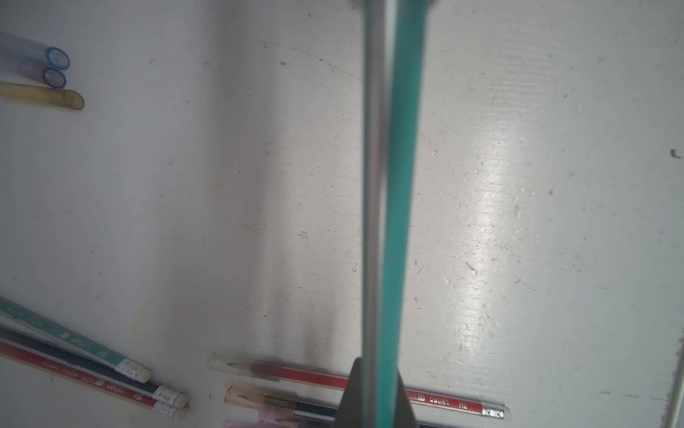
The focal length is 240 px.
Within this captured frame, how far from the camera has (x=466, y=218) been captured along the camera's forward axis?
146mm

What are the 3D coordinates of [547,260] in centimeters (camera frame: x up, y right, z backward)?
(-1.7, 11.2, -14.7)

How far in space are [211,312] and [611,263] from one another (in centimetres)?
25.5

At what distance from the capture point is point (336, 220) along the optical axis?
149mm

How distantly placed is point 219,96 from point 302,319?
0.139 meters

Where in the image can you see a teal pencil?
(401, 184)

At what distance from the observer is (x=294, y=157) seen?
146mm

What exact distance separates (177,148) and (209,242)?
0.058 metres

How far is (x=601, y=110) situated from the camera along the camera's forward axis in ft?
0.452

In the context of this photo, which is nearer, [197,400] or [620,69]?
[620,69]

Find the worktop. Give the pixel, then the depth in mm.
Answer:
[517,223], 146 mm

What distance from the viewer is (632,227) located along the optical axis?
0.471 feet

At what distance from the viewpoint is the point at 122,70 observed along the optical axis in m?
0.145

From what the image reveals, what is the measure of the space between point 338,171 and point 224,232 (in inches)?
3.25

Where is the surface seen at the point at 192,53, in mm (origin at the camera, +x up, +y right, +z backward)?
(98, -101, -142)

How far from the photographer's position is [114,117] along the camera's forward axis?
14.8cm

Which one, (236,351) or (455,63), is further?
(236,351)

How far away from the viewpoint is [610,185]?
0.465 feet
